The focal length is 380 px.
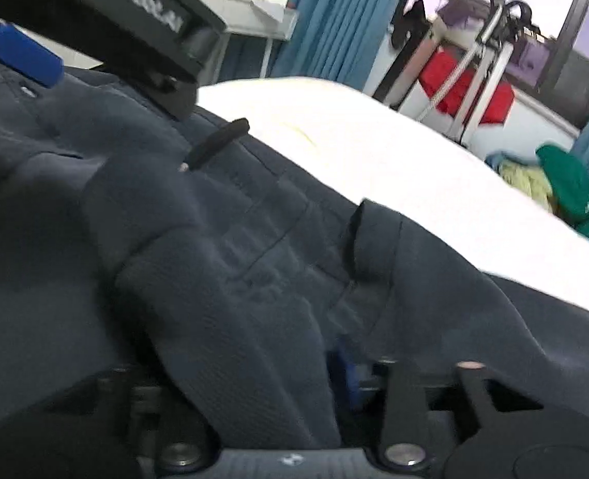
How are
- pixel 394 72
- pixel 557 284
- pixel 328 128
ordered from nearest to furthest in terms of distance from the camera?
pixel 557 284, pixel 328 128, pixel 394 72

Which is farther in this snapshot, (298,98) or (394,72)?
(394,72)

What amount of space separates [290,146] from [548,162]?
150.4 centimetres

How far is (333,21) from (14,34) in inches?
77.63

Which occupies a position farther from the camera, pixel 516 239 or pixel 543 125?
pixel 543 125

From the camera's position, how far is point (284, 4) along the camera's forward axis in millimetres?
1765

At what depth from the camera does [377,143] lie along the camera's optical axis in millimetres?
562

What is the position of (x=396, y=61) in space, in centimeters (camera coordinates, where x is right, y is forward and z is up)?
(31.6, 109.1, 55.8)

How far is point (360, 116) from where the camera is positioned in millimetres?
624

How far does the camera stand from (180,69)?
0.504 feet

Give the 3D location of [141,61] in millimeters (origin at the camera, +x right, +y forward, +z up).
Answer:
(-68, 151, 80)

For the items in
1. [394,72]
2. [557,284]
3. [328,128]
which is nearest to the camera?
[557,284]

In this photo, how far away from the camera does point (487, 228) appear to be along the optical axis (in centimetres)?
47.7

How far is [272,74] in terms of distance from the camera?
2068mm

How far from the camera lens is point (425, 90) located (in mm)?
1451

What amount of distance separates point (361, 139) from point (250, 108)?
0.168m

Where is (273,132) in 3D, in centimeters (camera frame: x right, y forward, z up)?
(-2.5, 45.9, 13.1)

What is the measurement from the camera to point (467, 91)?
130.3 cm

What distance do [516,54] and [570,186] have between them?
0.788 meters

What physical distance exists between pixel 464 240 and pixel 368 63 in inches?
66.91

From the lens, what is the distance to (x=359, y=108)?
2.157 feet

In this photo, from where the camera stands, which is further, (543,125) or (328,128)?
(543,125)

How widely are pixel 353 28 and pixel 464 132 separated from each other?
95.4 cm
